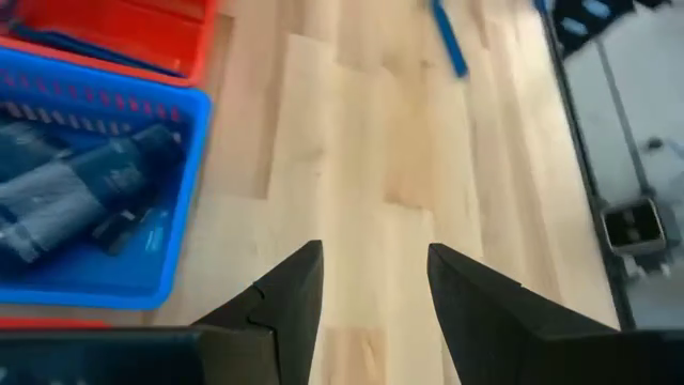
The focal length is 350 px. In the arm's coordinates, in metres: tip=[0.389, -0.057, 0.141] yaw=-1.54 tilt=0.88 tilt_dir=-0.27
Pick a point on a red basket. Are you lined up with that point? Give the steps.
Red basket: at (157, 31)
Going straight down, the gripper lands at: (291, 315)
Gap right in the image ≈ -0.118 m
Gap up in the image ≈ 0.189 m
Image right, in the arm's axes = (cos(yaw), sin(yaw)) = (cos(-1.54), sin(-1.54)) = (0.031, -1.000)
Image up, in the arm's axes = (-sin(yaw), cos(yaw)) = (1.000, 0.031)
Move = gap right × image right + gap up × image up = -0.118 × (0.031, -1.000) + 0.189 × (1.000, 0.031) = (0.185, 0.124) m
Goal = tip + move = (0.389, -0.057) + (0.185, 0.124) = (0.574, 0.067) m
Length of the move = √(0.185² + 0.124²) = 0.223 m
Lined up (within 0.02 m)? 0.223 ≥ 0.02, so no
